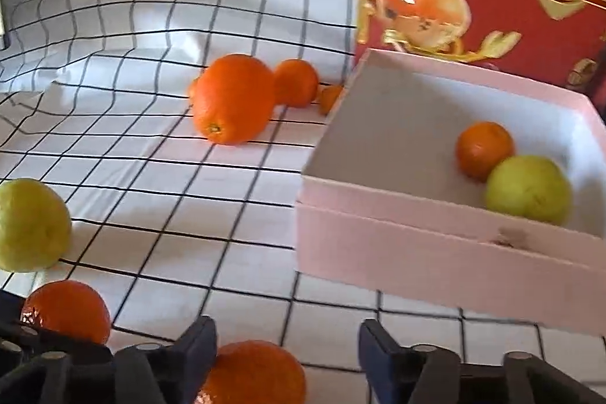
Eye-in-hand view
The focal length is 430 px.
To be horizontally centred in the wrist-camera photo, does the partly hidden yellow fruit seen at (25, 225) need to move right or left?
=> right
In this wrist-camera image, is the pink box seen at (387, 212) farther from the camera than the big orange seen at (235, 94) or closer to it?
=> closer
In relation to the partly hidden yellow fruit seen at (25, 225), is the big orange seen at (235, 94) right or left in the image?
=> right
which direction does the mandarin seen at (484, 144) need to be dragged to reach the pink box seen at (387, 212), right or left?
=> left
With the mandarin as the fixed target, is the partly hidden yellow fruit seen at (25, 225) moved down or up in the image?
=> up
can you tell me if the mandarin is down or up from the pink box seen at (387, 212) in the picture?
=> up
